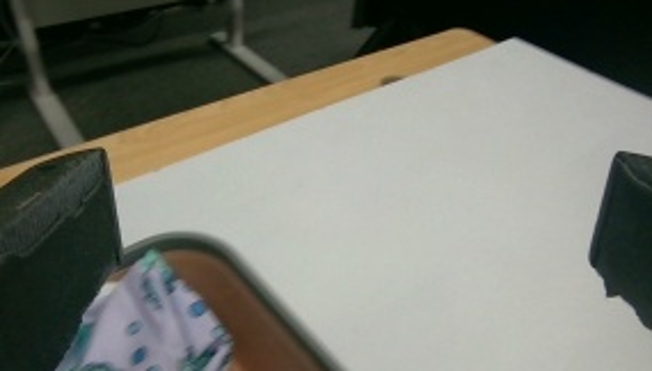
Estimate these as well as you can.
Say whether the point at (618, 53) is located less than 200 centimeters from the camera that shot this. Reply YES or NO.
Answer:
YES
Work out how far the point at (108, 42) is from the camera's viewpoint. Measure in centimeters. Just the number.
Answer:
208.7
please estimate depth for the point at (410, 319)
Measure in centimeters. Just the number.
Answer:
35.8
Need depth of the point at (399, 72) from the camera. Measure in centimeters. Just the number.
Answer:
69.0
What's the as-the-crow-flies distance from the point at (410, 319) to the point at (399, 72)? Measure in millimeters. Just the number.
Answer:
420
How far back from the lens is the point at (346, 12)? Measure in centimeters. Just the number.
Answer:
254.9
